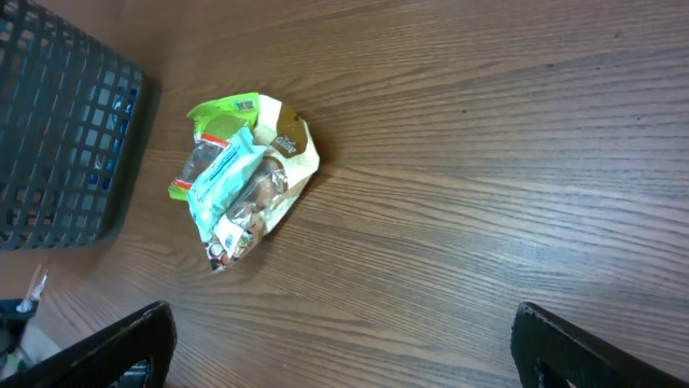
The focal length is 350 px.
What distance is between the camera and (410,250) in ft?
1.17

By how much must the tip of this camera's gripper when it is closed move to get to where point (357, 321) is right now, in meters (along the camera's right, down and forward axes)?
(0.018, 0.103, 0.277)

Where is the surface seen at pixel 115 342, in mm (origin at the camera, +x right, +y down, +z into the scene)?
(-46, 31, 71)

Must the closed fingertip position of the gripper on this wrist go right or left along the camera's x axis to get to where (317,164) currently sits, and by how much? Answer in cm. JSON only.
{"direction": "left", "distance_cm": 2.8}

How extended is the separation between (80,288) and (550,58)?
0.89 metres

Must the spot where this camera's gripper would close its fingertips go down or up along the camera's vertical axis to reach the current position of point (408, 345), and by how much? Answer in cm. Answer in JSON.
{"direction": "down", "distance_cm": 11.4}

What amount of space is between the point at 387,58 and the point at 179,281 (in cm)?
44.9

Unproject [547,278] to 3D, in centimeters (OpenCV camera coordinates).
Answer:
(17.2, 7.2, 28.9)

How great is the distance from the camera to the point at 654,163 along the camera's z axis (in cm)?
26.7

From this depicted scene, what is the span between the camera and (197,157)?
1.607ft

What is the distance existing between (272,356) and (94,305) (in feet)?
1.53

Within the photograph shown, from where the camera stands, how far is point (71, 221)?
583mm

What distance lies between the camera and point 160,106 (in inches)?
26.71

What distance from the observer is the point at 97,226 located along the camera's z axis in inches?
24.52

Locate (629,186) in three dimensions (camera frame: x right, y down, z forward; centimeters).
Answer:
(22.7, -0.4, 27.2)

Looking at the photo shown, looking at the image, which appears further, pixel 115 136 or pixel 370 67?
pixel 115 136

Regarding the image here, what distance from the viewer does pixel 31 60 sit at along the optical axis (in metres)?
0.49

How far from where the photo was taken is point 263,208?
430mm

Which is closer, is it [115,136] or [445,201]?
[445,201]

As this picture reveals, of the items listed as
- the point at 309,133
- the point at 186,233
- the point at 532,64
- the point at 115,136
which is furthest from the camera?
the point at 115,136

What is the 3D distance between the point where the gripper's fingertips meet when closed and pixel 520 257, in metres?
0.26

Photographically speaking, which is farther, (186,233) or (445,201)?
(186,233)

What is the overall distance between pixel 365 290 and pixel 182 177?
311 mm

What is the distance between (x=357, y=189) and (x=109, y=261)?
1.828 feet

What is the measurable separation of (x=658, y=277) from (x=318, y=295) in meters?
0.30

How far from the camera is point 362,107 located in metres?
0.42

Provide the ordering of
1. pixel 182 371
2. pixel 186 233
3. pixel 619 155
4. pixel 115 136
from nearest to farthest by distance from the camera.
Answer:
pixel 619 155, pixel 182 371, pixel 186 233, pixel 115 136
